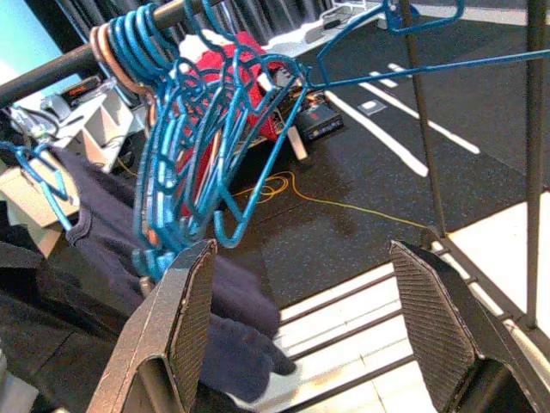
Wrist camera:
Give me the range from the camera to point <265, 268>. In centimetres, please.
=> about 114.7cm
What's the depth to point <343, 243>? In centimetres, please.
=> about 109.9cm
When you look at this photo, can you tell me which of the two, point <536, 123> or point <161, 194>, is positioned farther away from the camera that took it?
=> point <536, 123>
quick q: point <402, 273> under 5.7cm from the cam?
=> nope
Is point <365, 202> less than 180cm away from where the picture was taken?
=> yep
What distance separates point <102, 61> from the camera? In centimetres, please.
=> about 29.7cm
